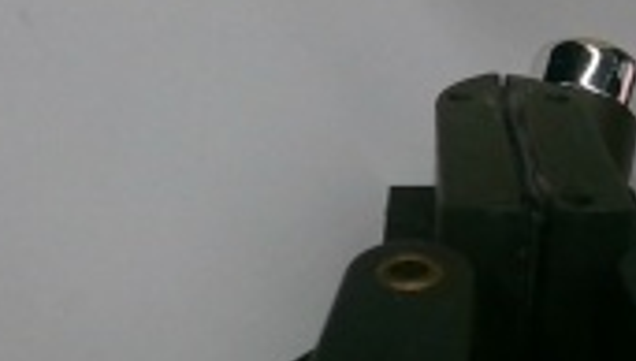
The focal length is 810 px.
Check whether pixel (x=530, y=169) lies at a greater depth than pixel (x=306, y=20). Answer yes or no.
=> no
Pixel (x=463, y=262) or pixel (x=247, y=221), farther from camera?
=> pixel (x=247, y=221)
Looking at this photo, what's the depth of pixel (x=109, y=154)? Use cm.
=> 14.3
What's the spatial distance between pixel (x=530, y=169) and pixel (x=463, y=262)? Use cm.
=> 1.6
